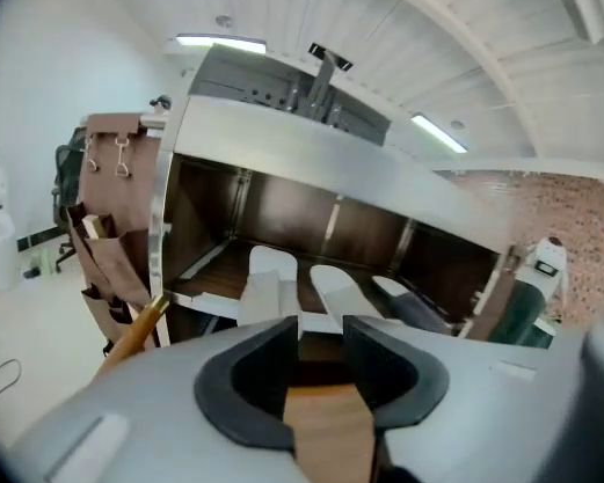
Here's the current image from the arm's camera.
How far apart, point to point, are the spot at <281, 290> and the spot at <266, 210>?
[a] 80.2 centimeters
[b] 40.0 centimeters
b

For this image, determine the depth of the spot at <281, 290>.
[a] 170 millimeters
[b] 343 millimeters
b

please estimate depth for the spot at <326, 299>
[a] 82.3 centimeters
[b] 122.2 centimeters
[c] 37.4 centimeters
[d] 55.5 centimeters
c

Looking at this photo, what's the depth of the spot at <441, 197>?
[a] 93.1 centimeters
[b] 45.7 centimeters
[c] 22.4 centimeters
c

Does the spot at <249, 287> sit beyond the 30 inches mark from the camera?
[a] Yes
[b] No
b

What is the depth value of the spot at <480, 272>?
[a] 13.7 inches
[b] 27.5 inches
a

